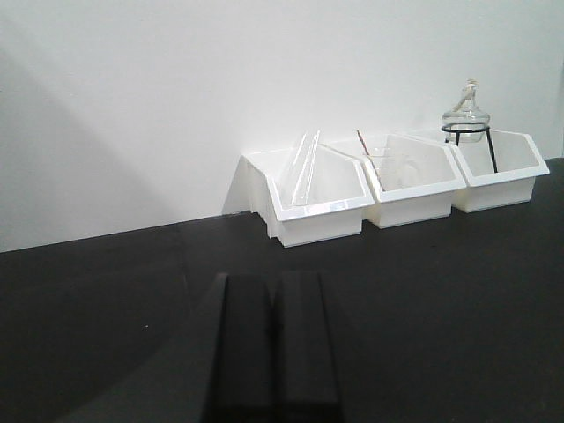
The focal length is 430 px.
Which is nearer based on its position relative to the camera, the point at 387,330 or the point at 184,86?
the point at 387,330

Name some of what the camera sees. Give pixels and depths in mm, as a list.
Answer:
- black tabletop (458, 292): 493 mm

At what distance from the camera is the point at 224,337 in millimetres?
88

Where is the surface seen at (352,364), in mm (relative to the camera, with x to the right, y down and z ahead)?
(14, 32, 80)

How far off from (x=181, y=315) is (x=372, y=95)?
1.861ft

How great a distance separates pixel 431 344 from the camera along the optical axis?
410 mm

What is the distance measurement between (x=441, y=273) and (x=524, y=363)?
17.0cm

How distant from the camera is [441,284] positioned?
20.21 inches

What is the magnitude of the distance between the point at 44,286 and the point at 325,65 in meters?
0.587

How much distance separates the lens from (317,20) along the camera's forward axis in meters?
0.784

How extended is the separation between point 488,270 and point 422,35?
0.508 meters

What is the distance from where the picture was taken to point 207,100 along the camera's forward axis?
2.518 ft

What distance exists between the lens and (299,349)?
0.274ft

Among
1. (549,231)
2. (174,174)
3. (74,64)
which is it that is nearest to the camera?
(549,231)

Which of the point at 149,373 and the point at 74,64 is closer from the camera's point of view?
the point at 149,373

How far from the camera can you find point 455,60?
0.880 meters

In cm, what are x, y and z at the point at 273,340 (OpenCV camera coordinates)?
(0.0, 3.0, 8.8)

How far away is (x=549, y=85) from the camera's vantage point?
958 millimetres
